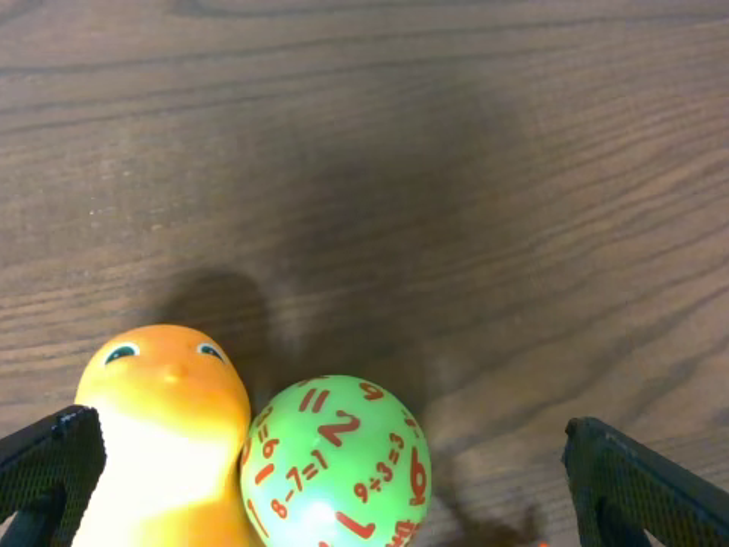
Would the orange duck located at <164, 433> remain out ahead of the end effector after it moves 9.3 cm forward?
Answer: No
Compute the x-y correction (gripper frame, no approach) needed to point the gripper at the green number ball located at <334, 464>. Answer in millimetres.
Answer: Right by 1 mm / down by 41 mm
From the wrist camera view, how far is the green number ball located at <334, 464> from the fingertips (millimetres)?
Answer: About 56 mm
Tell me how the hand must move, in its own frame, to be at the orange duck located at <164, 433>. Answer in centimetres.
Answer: Left by 5.1 cm / down by 3.7 cm / forward by 4.4 cm
